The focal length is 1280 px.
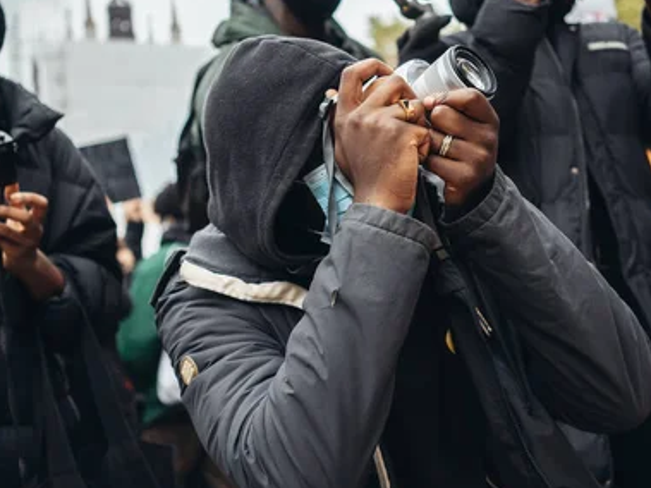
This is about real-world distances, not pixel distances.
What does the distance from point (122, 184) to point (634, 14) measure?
2594 cm

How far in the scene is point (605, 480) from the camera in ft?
9.55

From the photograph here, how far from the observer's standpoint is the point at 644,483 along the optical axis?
3092 millimetres

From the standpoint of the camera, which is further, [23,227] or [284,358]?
[23,227]

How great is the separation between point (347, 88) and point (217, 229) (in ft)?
1.54

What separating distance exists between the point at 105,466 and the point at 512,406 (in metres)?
1.44

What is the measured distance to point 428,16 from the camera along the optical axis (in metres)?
3.31

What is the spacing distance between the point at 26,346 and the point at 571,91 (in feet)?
5.05

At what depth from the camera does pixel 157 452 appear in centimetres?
332

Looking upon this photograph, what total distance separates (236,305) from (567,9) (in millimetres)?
1699

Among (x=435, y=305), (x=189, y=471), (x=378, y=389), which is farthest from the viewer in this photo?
(x=189, y=471)

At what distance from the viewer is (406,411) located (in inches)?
82.9

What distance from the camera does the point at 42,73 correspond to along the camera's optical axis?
3266 centimetres

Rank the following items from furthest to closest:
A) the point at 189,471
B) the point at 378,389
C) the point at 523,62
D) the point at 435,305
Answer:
the point at 189,471 → the point at 523,62 → the point at 435,305 → the point at 378,389

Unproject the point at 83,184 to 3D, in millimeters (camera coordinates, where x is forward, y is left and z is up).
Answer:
(3541, 668, 164)

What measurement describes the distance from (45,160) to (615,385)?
6.24ft

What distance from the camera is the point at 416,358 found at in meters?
2.14

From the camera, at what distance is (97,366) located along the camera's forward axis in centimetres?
329

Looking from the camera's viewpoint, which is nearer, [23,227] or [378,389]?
[378,389]

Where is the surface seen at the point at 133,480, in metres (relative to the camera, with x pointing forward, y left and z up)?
(3.15, 0.47, -0.58)

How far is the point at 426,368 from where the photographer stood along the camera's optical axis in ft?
7.02

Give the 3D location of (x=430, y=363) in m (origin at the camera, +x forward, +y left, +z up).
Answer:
(2.15, -0.18, -0.20)

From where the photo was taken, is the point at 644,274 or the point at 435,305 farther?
the point at 644,274
